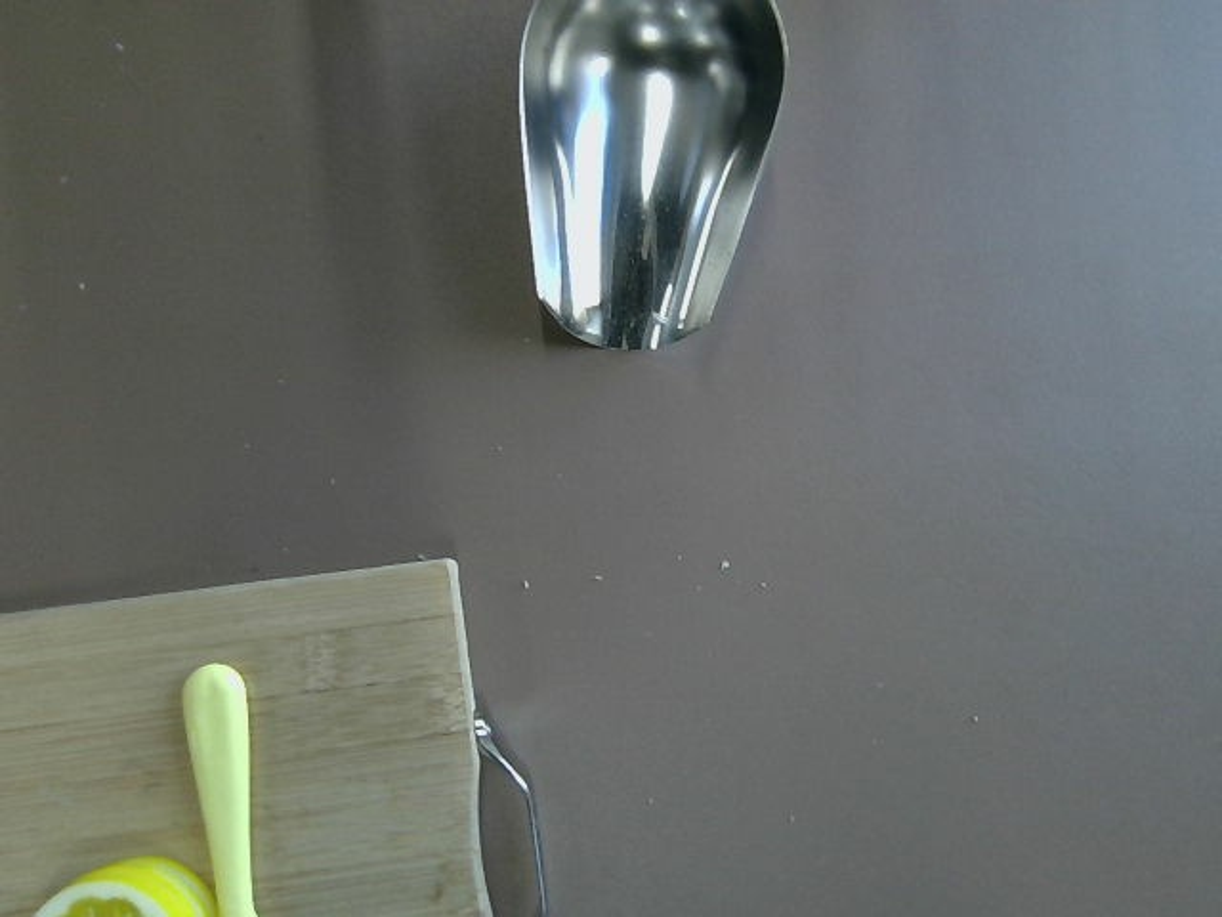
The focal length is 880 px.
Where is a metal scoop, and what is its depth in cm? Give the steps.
Pixel: (652, 96)
Edge pixels: (526, 174), (758, 174)
Apparent size = 758 − 526 = 232 px
Actual size ≈ 8.7 cm
Depth = focal length × actual size / apparent size = 880 × 8.7 / 232 = 33.0 cm
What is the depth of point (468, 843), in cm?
33.7
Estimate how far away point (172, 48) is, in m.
0.350
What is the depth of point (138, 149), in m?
0.349
